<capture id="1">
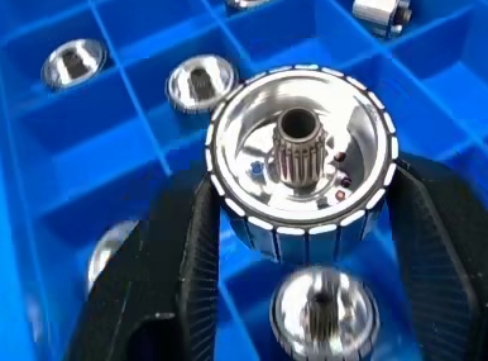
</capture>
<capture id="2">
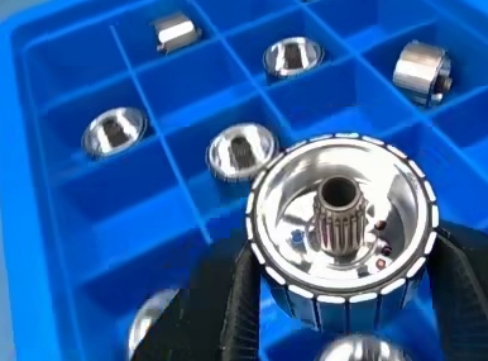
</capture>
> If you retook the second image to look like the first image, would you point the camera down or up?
down
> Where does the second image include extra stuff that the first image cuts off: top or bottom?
top
